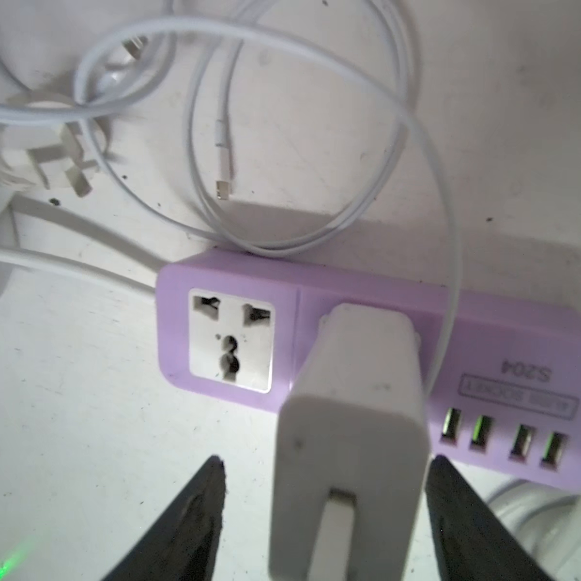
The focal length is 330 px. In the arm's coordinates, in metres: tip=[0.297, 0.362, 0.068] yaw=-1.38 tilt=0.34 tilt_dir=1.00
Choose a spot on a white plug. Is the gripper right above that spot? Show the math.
White plug: at (353, 436)
Spot straight below the gripper: (324, 471)
Gap right in the image ≈ 0.012 m
Gap up in the image ≈ 0.032 m
Image right, in the arm's axes = (cos(yaw), sin(yaw)) = (cos(-1.38), sin(-1.38)) = (0.190, -0.982)
Image up, in the arm's axes = (-sin(yaw), cos(yaw)) = (0.982, 0.190)
Move = gap right × image right + gap up × image up = 0.012 × (0.190, -0.982) + 0.032 × (0.982, 0.190) = (0.034, -0.006) m
New position = tip + move = (0.297, 0.362) + (0.034, -0.006) = (0.331, 0.356) m
Distance to move = √(0.034² + (-0.006)²) = 0.035 m
Lined up (within 0.02 m)? 0.035 ≥ 0.02, so no
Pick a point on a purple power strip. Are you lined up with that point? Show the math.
Purple power strip: at (538, 378)
Spot straight below the gripper: (324, 471)
Gap right in the image ≈ 0.061 m
Gap up in the image ≈ 0.022 m
Image right, in the arm's axes = (cos(yaw), sin(yaw)) = (cos(-1.38), sin(-1.38)) = (0.190, -0.982)
Image up, in the arm's axes = (-sin(yaw), cos(yaw)) = (0.982, 0.190)
Move = gap right × image right + gap up × image up = 0.061 × (0.190, -0.982) + 0.022 × (0.982, 0.190) = (0.033, -0.056) m
New position = tip + move = (0.297, 0.362) + (0.033, -0.056) = (0.330, 0.306) m
Distance to move = √(0.033² + (-0.056)²) = 0.065 m
Lined up (within 0.02 m)? 0.065 ≥ 0.02, so no
